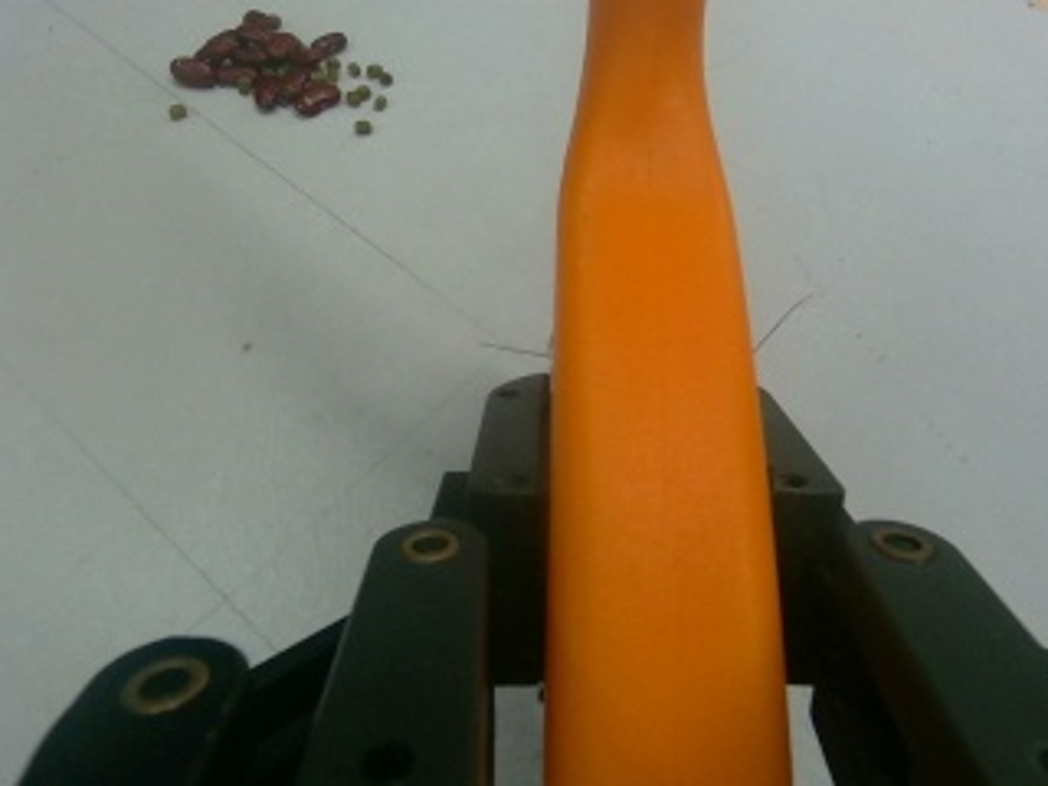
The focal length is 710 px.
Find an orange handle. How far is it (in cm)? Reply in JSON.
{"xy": [663, 636], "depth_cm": 6.8}
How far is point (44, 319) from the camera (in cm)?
18.8
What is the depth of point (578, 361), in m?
0.082
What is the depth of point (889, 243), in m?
0.230
